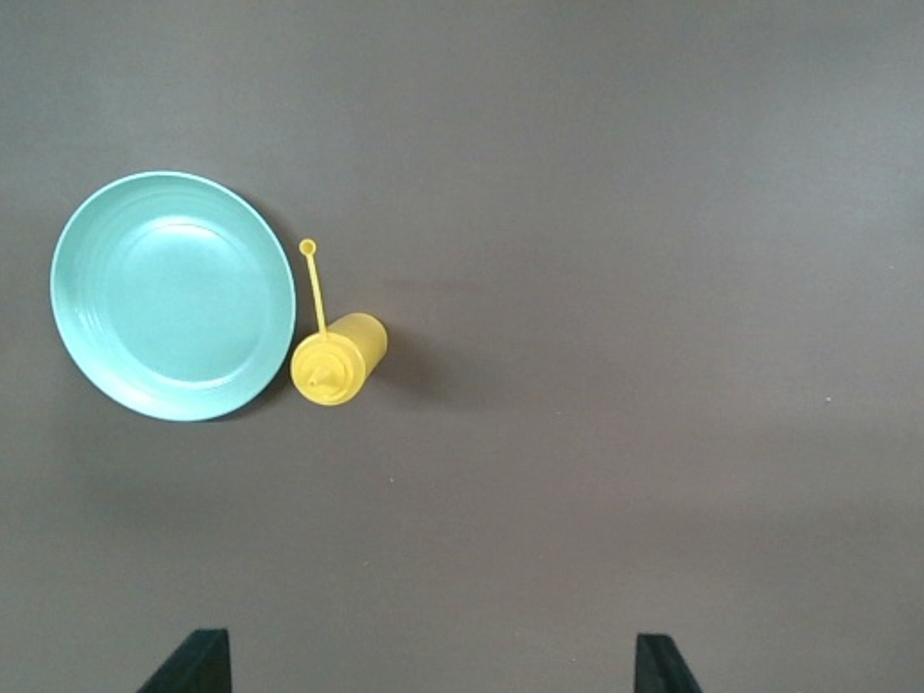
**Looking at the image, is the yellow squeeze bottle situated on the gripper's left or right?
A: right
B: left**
B

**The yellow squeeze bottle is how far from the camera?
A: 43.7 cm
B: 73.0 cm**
A

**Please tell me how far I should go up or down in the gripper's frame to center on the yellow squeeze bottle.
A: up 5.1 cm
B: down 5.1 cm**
A

